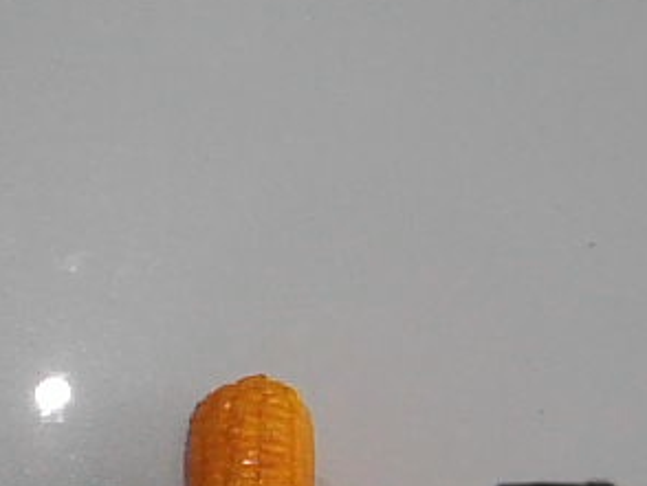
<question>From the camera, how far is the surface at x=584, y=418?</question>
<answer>40.3 cm.</answer>
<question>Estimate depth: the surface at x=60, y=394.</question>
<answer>40.8 cm.</answer>
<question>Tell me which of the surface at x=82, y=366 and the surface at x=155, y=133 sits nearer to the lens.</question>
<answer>The surface at x=82, y=366.</answer>
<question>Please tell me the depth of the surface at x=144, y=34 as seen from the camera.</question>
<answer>53.3 cm.</answer>
